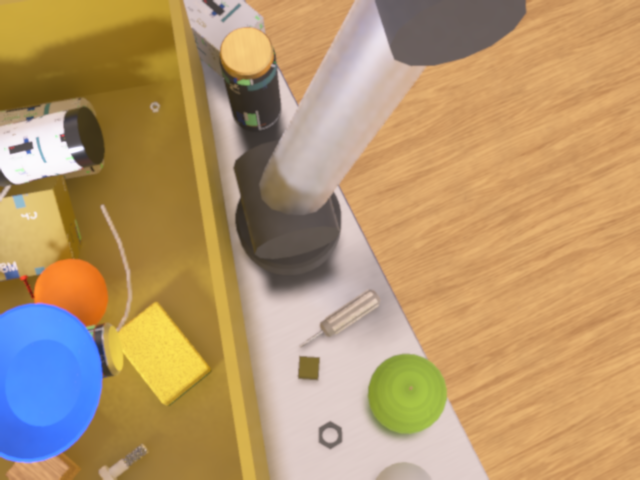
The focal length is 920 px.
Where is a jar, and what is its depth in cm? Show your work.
Pixel: (251, 78)
Endpoints: (225, 85), (277, 73)
Apparent span = √((277 - 225)² + (85 - 73)²) = 53 px
Physical span ≈ 5.7 cm
Distance from the camera = focal length · physical span / apparent span = 920 · 5.7 / 53 = 98.9 cm
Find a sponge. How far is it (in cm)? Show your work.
Pixel: (162, 354)
Endpoints: (133, 319), (189, 389)
Apparent span = √((189 - 133)² + (389 - 319)²) = 90 px
Physical span ≈ 9.7 cm
Distance from the camera = focal length · physical span / apparent span = 920 · 9.7 / 90 = 99.2 cm
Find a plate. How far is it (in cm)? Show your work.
Pixel: (45, 381)
Endpoints: (50, 457), (51, 305)
Apparent span = √((51 - 50)² + (457 - 305)²) = 152 px
Physical span ≈ 13.9 cm
Distance from the camera = focal length · physical span / apparent span = 920 · 13.9 / 152 = 84.1 cm
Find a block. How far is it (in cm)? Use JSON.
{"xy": [308, 368], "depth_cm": 99.3}
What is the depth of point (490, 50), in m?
1.931
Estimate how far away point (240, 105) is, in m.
1.022
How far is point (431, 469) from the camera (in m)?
0.984
